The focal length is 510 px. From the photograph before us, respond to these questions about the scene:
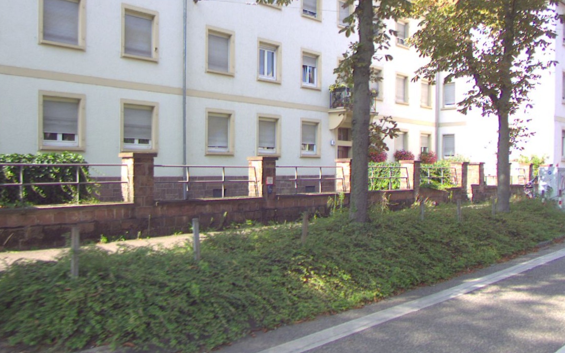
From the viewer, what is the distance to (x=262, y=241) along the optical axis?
6.71 meters

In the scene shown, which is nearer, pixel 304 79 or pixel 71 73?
pixel 71 73

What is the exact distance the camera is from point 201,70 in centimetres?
1853

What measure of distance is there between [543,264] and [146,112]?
12.4m

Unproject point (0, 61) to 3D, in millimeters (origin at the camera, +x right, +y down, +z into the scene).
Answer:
(-7745, -3055, 13151)

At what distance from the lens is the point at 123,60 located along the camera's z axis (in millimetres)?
16104

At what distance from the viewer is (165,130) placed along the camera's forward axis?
17.4m

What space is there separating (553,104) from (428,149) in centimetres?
636

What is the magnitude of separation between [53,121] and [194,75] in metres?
5.61

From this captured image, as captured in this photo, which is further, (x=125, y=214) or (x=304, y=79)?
(x=304, y=79)

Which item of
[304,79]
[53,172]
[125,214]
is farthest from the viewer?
[304,79]

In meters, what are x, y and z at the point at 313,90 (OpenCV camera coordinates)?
(1.32, -3.71, 23.40)

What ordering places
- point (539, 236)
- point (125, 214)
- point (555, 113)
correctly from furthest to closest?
point (555, 113)
point (539, 236)
point (125, 214)

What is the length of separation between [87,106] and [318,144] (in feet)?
38.1

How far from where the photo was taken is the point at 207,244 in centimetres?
669

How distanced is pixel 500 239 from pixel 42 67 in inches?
484

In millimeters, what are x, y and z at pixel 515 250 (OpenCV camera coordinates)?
(4138, 1274, 10018)

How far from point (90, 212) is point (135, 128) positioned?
8.10 metres

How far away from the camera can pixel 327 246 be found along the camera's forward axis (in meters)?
6.91

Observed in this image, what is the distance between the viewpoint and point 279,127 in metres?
21.8

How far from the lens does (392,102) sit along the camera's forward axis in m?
28.5

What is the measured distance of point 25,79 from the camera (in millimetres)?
13686

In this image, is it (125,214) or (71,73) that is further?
(71,73)
